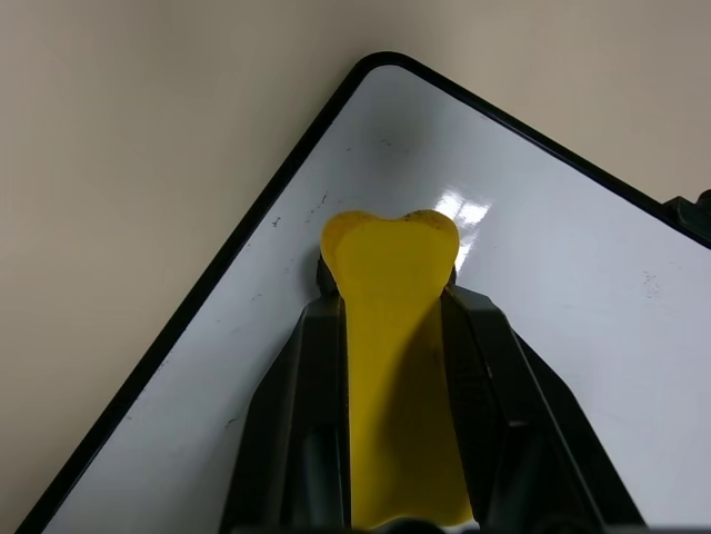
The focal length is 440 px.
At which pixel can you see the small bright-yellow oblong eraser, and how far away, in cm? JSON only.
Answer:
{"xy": [392, 333], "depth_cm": 9.1}

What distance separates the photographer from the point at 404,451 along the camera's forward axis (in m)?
0.087

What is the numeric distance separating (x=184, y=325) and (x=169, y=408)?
18 mm

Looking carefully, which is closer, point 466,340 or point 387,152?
point 466,340

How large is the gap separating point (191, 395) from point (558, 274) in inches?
3.70

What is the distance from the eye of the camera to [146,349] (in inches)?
4.15

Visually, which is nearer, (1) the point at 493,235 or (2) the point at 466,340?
(2) the point at 466,340

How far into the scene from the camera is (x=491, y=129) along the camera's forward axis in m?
0.119

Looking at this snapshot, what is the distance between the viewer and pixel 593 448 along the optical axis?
61 millimetres

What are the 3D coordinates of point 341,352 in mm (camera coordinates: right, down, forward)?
(-2, 14, 75)

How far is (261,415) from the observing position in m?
0.065

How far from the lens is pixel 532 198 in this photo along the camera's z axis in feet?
0.383

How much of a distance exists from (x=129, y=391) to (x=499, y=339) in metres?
0.078

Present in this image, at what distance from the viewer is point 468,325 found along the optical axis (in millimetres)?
79

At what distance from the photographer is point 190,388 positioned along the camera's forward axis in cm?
9.4

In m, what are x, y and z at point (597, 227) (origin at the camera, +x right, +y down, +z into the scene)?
(0.066, -0.011, 0.117)

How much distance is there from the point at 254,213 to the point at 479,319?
58mm
